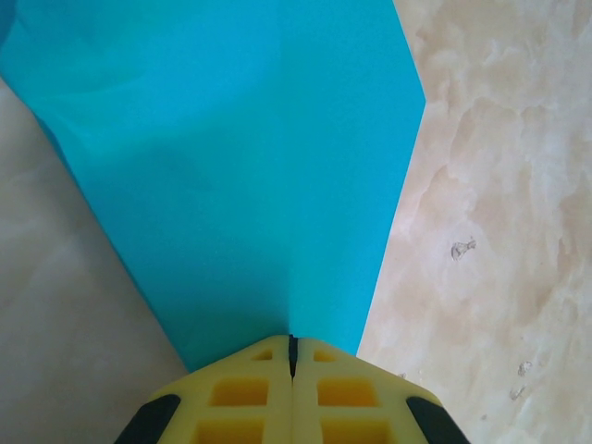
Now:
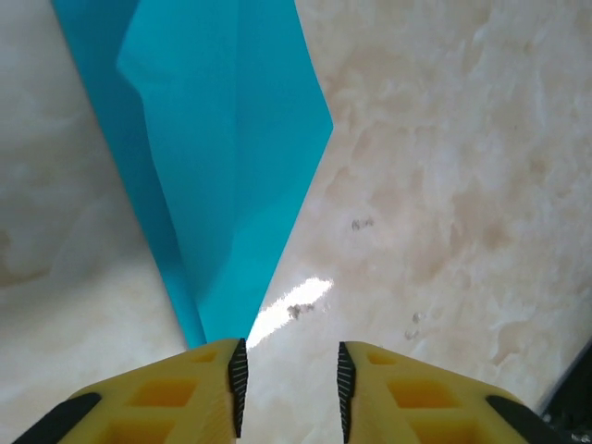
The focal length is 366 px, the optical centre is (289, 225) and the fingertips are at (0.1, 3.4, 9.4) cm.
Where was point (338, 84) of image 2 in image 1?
[433, 43]
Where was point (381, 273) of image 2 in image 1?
[484, 313]
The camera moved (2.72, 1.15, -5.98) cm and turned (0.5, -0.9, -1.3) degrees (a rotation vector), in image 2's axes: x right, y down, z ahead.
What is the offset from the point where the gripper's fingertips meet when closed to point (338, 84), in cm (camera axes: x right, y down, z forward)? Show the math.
Same point in image 1: (433, 43)
Lens distortion: small
With the camera's turn undone = (433, 43) rotated by (-0.5, 0.9, 1.3) degrees = (443, 49)
Parallax in x = 443 − 338 = 105 px
Pixels from centre = 443 − 289 = 154 px
Depth = (focal length × move right − pixels from centre × move ahead) / parallax = (366 × 2.72 − 154 × (-5.98)) / 105 = (995.52 − (-920.92)) / 105 = 1916.44 / 105 = 18.3 cm
Right of the camera = (x − centre x) × depth / focal length = (338 − 289) × 18.3 / 366 = 2.5 cm
Down from the camera = (y − centre y) × depth / focal length = (84 − 225) × 18.3 / 366 = -7.1 cm
From the fingertips = (right, down, depth) − fingertips = (2.5, -7.1, 18.3) − (0.1, 3.4, 9.4) = (2.4, -10.5, 8.9) cm
Between the fingers? no
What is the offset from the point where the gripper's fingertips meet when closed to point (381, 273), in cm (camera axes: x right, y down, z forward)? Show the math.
Same point in image 1: (484, 313)
Lens distortion: small
With the camera's turn undone = (484, 313) rotated by (-0.5, 0.9, 1.3) degrees = (490, 322)
Parallax in x = 490 − 381 = 109 px
Pixels from centre = 490 − 289 = 201 px
Depth = (focal length × move right − pixels from centre × move ahead) / parallax = (366 × 2.72 − 201 × (-5.98)) / 109 = (995.52 − (-1201.98)) / 109 = 2197.5 / 109 = 20.2 cm
Right of the camera = (x − centre x) × depth / focal length = (381 − 289) × 20.2 / 366 = 5.1 cm
Down from the camera = (y − centre y) × depth / focal length = (273 − 225) × 20.2 / 366 = 2.6 cm
From the fingertips = (right, down, depth) − fingertips = (5.1, 2.6, 20.2) − (0.1, 3.4, 9.4) = (5.0, -0.8, 10.8) cm
Between the fingers? no
